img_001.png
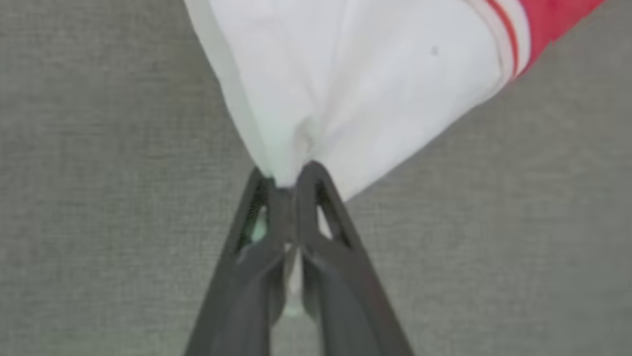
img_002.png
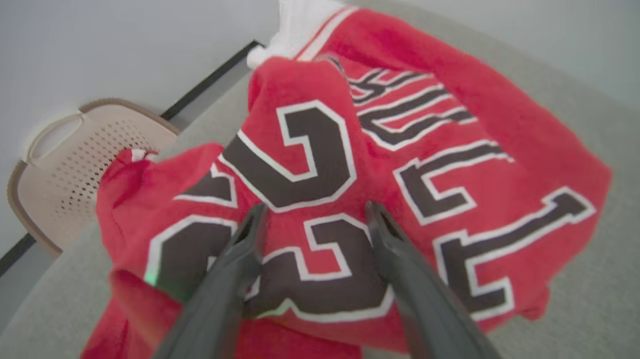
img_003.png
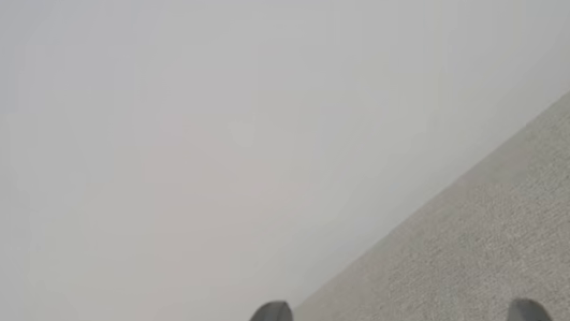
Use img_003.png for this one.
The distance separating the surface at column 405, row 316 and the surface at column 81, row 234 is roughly fifty-three centimetres.
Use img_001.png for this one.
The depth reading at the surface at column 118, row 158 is nineteen centimetres.
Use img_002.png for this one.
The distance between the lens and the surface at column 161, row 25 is forty-one centimetres.
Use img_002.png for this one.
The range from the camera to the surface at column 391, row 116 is sixteen centimetres.
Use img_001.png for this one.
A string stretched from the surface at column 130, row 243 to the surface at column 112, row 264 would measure one centimetre.
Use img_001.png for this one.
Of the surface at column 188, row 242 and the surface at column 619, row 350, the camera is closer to the surface at column 188, row 242.
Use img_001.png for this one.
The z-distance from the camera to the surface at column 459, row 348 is twenty-two centimetres.
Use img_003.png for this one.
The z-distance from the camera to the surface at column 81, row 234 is seventy-four centimetres.
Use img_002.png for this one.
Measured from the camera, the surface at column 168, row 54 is forty-four centimetres away.
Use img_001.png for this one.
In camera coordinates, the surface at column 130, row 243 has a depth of nineteen centimetres.
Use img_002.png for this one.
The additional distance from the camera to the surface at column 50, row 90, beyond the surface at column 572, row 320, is twenty centimetres.
